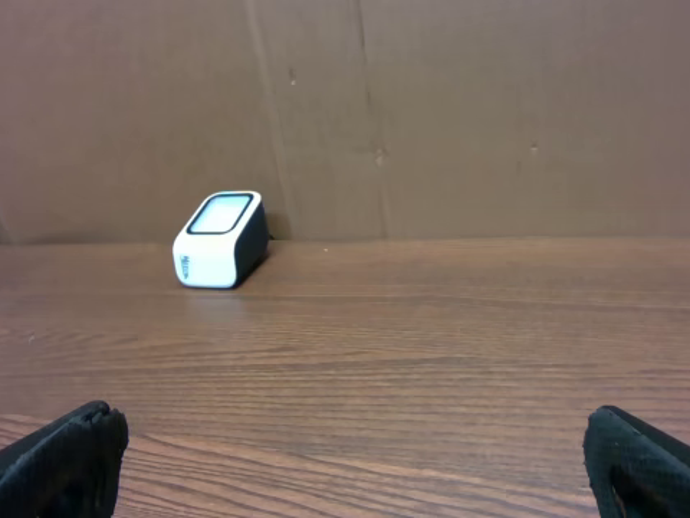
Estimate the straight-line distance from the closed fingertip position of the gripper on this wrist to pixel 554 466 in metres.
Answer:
0.253

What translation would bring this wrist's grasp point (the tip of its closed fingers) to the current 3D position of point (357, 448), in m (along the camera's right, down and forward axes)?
(0.005, 0.099, 0.234)

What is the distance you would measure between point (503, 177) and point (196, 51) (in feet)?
1.443

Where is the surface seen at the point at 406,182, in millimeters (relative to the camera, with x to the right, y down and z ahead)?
(82, -103, 619)

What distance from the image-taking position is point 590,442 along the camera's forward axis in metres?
0.092

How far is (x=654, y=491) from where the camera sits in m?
0.072

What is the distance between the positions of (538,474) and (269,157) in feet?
1.716

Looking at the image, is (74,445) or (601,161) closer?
(74,445)

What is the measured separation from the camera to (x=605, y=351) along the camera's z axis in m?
0.377

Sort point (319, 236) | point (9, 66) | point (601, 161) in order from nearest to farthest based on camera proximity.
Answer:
point (601, 161) < point (319, 236) < point (9, 66)

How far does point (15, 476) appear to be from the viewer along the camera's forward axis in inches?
2.73

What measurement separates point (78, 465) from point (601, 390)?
1.168ft

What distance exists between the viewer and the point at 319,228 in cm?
69.1

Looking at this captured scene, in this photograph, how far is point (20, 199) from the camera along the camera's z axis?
0.878 meters

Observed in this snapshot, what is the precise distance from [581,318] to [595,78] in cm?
27.2

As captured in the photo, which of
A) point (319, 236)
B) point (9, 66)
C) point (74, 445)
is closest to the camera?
point (74, 445)

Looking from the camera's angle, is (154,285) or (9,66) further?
(9,66)

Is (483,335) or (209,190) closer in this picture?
(483,335)

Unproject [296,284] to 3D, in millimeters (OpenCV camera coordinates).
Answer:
(-58, 31, 572)

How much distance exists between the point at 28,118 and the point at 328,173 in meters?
0.531

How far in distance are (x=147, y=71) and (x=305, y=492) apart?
2.003ft

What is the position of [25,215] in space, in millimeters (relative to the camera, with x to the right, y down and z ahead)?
(-599, -82, 892)

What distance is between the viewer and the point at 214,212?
2.030ft

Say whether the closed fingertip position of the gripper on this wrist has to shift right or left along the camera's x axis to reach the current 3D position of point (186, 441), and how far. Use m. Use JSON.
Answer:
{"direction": "left", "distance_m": 0.125}

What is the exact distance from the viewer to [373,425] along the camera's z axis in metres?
0.346

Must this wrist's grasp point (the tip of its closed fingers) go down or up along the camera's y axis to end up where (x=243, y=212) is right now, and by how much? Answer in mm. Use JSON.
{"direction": "up", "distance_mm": 94}

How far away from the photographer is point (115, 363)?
472mm
